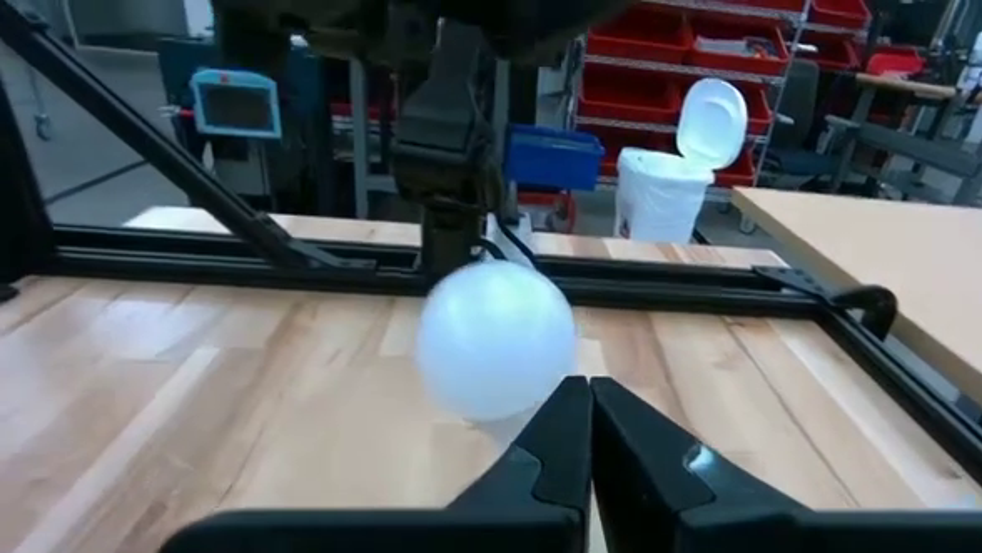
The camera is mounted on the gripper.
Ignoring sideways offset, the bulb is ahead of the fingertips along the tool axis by 0.08 m.
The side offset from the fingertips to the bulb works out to 0.03 m to the left.
